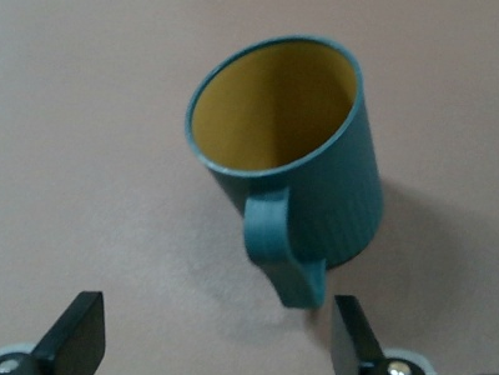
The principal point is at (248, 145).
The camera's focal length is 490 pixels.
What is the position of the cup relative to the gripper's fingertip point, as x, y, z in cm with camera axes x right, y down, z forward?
(2.6, -7.6, 11.2)

